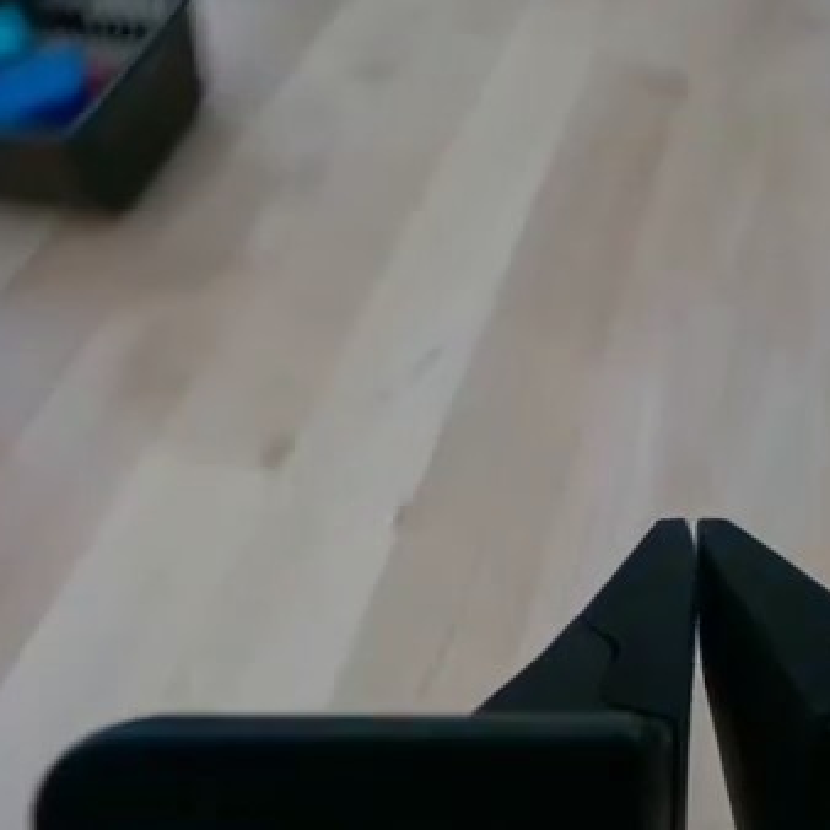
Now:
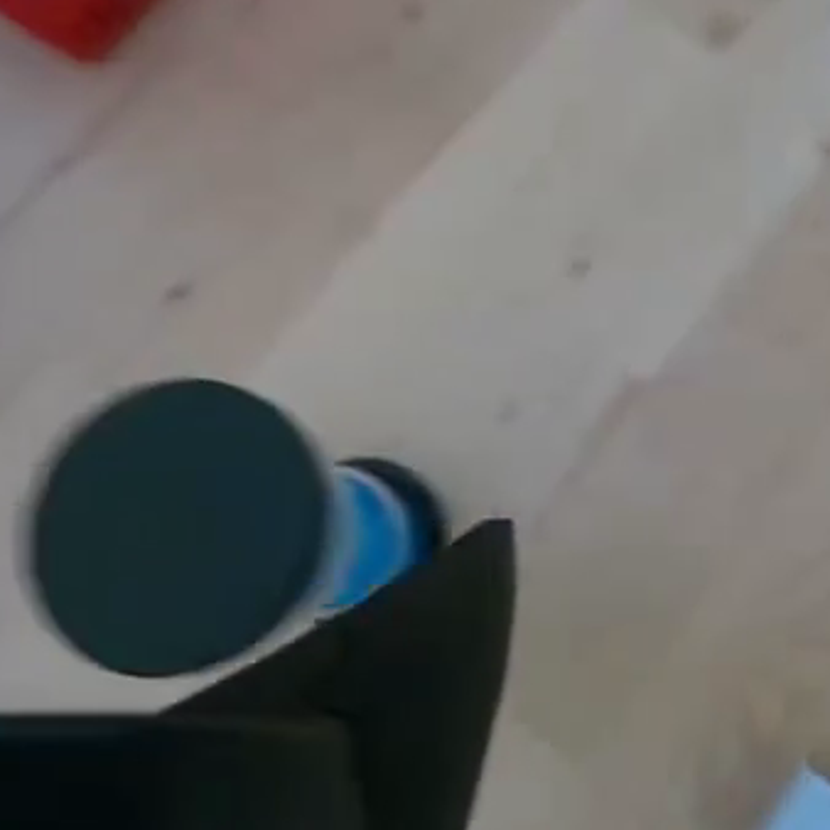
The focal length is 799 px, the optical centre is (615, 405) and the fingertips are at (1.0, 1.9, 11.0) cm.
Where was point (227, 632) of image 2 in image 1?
out of view
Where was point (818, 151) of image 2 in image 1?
[393, 519]
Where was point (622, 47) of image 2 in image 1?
[183, 503]
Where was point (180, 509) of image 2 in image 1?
out of view
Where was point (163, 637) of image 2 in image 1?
out of view
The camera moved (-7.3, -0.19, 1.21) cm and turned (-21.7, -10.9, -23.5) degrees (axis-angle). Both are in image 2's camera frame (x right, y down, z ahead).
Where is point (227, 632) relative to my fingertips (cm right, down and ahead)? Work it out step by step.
Same point in image 1: out of view, so can't triangulate
Estimated depth ~ 11.5 cm
Right of the camera = (x - centre x) * depth / focal length = (227 - 615) * 11.5 / 799 = -5.6 cm
Down from the camera = (y - centre y) * depth / focal length = (632 - 405) * 11.5 / 799 = 3.3 cm
From the fingertips = (right, down, depth) - fingertips = (-5.6, 3.3, 11.5) - (1.0, 1.9, 11.0) = (-6.6, 1.4, 0.5) cm
Would the fingertips close on that exact spot? no
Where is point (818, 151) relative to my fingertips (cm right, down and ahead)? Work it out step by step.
Same point in image 1: (393, 519)
Lens distortion: small
With the camera's turn undone = (393, 519) rotated by (21.7, 10.9, 23.5) degrees = (578, 153)
Disparity in x = 578 - 818 = -240 px
Pixels from centre = 578 - 615 = -37 px
Depth = (focal length * move right - pixels from centre * move ahead) / disparity = (799 * (-7.3) - (-37) * 1.21) / (-240) = (-5832.7 - (-44.77)) / (-240) = -5787.93 / (-240) = 24.1 cm
Right of the camera = (x - centre x) * depth / focal length = (818 - 615) * 24.1 / 799 = 6.1 cm
Down from the camera = (y - centre y) * depth / focal length = (151 - 405) * 24.1 / 799 = -7.7 cm
From the fingertips = (right, down, depth) - fingertips = (6.1, -7.7, 24.1) - (1.0, 1.9, 11.0) = (5.1, -9.6, 13.1) cm
Would the fingertips close on that exact spot? no
